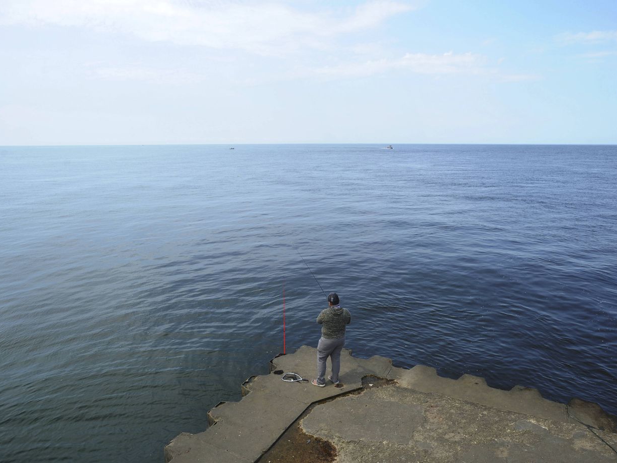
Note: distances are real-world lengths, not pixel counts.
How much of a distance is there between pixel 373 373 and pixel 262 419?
284 cm

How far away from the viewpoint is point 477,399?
8229mm

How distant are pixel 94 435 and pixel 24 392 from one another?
322 centimetres

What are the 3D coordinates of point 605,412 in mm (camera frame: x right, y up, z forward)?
(5862, -3574, 7874)

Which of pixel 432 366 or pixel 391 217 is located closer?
pixel 432 366

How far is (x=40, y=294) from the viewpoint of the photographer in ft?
57.2

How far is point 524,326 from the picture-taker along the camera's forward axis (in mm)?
13191

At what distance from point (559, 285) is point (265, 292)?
1214 centimetres

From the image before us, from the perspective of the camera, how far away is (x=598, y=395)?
9.64 m

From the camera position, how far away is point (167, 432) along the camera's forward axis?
8.99 meters

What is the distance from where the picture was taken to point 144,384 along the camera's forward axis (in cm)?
1084

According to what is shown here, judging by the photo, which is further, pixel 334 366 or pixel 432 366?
pixel 432 366

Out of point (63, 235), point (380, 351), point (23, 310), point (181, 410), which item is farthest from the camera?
point (63, 235)

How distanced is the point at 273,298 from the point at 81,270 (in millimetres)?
10261

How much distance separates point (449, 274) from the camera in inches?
716

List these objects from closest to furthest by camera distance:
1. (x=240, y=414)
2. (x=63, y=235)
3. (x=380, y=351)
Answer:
1. (x=240, y=414)
2. (x=380, y=351)
3. (x=63, y=235)

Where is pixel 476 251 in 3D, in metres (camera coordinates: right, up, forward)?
(9.04, -1.10, 21.69)

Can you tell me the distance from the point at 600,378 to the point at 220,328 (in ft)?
36.3

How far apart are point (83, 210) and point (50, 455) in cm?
3181

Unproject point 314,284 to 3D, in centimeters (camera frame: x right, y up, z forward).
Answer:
(26, -228, 1780)

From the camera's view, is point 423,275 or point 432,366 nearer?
point 432,366

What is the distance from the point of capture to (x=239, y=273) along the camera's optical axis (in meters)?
19.2

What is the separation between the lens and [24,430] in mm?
9434
